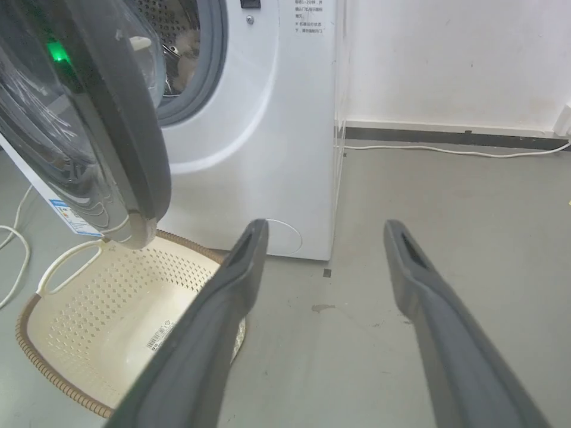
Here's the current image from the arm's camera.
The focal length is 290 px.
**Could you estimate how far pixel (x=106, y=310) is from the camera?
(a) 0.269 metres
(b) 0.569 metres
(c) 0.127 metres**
b

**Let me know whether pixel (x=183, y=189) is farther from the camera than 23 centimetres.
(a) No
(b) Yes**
b

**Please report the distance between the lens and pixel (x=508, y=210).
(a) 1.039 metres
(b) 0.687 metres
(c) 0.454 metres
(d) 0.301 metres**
b

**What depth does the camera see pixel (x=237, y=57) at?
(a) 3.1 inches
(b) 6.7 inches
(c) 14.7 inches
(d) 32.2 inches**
c

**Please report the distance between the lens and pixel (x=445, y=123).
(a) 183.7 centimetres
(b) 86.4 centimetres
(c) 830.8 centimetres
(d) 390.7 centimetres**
b

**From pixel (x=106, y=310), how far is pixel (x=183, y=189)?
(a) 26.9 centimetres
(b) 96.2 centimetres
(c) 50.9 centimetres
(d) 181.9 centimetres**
a

